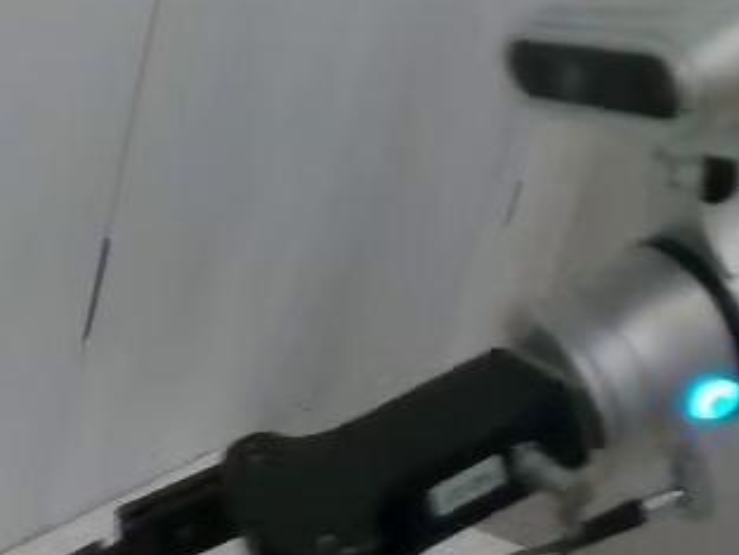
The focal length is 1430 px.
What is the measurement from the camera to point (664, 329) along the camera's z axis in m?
0.42

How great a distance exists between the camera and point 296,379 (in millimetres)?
905

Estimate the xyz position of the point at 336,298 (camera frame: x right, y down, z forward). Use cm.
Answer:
(-2.1, 1.3, 92.0)

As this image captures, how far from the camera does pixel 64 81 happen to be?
535mm

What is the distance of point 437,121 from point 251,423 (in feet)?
0.85

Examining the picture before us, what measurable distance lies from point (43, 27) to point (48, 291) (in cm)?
11.4

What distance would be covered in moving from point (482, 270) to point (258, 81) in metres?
0.59

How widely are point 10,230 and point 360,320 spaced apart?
1.549 feet

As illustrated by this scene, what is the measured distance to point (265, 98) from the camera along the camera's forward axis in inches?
27.99

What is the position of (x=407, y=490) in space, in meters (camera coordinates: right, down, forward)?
(0.011, 0.060, 0.402)

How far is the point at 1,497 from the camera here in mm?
595

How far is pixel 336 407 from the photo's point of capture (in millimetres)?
1005

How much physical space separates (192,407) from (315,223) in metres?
0.14

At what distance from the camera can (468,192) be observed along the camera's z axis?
1.13 m

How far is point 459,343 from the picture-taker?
127.6 centimetres

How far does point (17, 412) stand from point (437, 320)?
2.085 ft

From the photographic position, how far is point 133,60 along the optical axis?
57.8 cm

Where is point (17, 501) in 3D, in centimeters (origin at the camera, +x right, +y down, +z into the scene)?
(-15.3, 9.8, 61.1)
